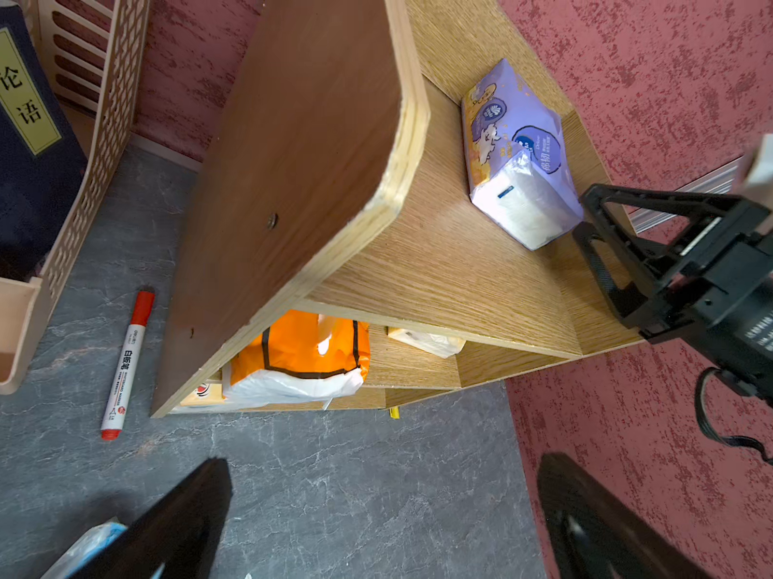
**Question:** by how far is the lilac tissue pack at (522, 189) above or below the gripper axis in the wrist cam image
In millimeters, please.
**Answer:** Up: 35 millimetres

**Question:** Ignoring left-right and up-down, how far ahead of the fingers along the gripper's pointing direction is the lilac tissue pack in millimeters?
**Answer:** Approximately 208 millimetres

**Question:** Looking at this frame, should the TCP go left to align with the red marker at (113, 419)?
**Answer:** Yes

